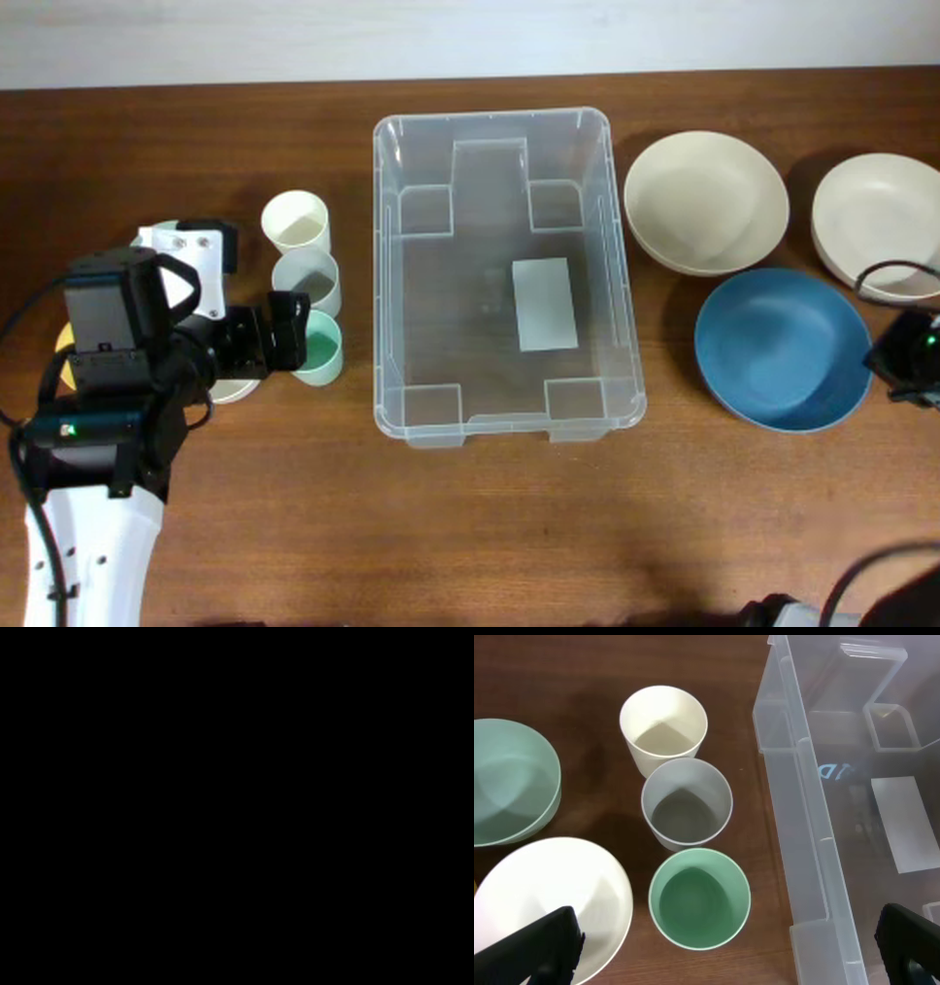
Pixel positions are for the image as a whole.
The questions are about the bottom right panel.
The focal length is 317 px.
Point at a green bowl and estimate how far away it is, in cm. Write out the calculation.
Position in the image: (484, 781)
Opposite edges: (490, 718), (490, 845)
Size in the image = 845 - 718 = 127 px
Real size ≈ 11.7 cm
Depth = focal length · real size / size in the image = 317 · 11.7 / 127 = 29.2 cm
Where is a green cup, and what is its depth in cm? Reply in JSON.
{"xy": [699, 898], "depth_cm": 31.7}
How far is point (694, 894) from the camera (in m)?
0.317
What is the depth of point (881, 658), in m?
0.363
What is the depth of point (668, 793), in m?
0.324
